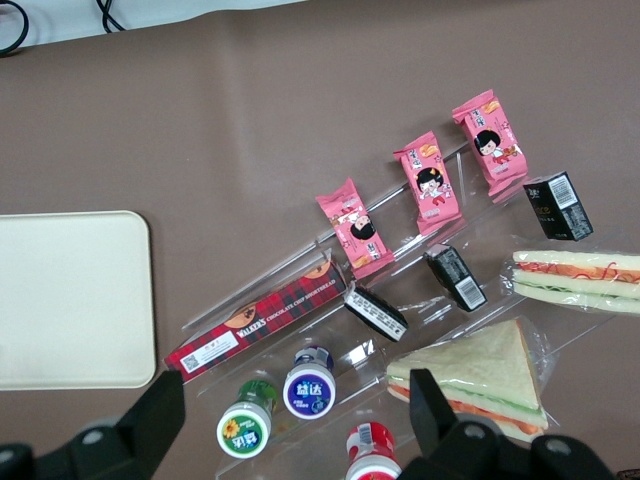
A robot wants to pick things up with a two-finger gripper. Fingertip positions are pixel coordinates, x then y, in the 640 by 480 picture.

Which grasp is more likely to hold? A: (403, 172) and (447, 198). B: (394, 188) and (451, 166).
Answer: B

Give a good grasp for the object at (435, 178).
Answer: [[400, 194], [449, 176]]

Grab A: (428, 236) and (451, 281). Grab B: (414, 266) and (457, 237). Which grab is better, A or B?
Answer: B

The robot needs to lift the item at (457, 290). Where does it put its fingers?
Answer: [[432, 288], [470, 264]]

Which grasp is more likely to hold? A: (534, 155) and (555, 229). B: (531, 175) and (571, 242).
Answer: B

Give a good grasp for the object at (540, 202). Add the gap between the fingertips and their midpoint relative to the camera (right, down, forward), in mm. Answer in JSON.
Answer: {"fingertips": [[548, 169], [560, 246]], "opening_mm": 89, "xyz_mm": [261, -37, 433]}

